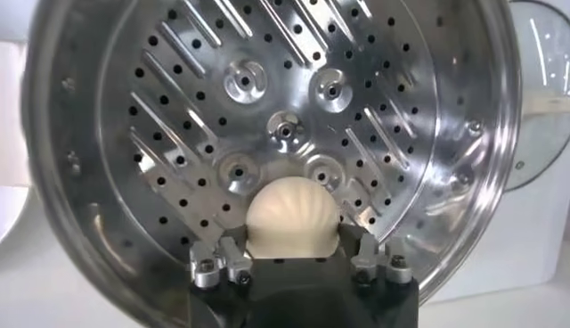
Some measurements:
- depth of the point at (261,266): 16.2 centimetres
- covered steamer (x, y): not in frame
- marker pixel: no marker in view
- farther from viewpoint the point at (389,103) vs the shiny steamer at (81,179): the point at (389,103)
